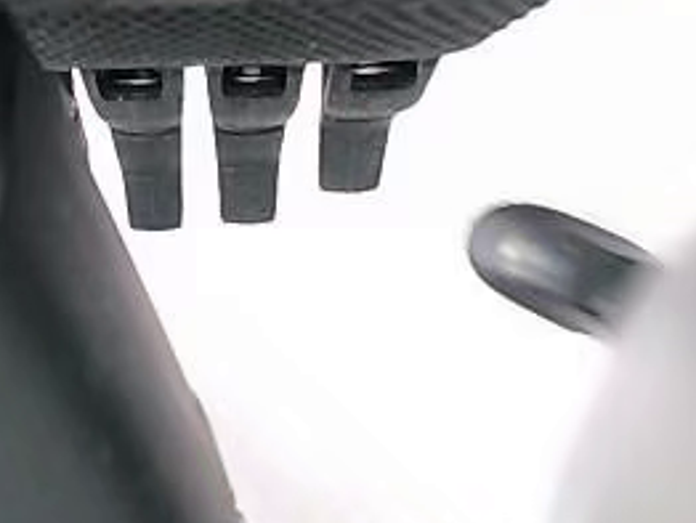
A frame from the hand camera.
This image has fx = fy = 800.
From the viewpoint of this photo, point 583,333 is 571 millimetres away.
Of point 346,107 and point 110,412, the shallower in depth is point 110,412.
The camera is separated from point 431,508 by 585 millimetres.
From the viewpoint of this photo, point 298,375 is 609 millimetres away.
